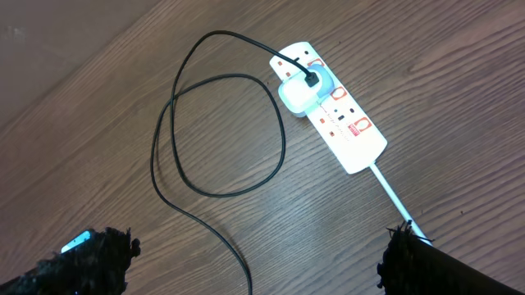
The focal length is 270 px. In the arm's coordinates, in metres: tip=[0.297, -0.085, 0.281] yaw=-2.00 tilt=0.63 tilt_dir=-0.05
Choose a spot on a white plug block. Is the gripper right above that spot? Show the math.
White plug block: at (353, 136)
Where the gripper would land: (314, 202)
Gap right in the image ≈ 0.053 m
Gap up in the image ≈ 0.087 m
Image right, in the arm's axes = (cos(yaw), sin(yaw)) = (cos(-2.00), sin(-2.00)) = (-0.416, -0.909)
Image up, in the arm's axes = (-sin(yaw), cos(yaw)) = (0.909, -0.416)
Move = gap right * image right + gap up * image up = 0.053 * (-0.416, -0.909) + 0.087 * (0.909, -0.416) = (0.057, -0.084) m
Goal = tip + move = (0.297, -0.085) + (0.057, -0.084) = (0.354, -0.169) m
Length of the move = sqrt(0.057^2 + (-0.084)^2) = 0.102 m
Lined up (within 0.02 m)? 0.102 >= 0.02, so no
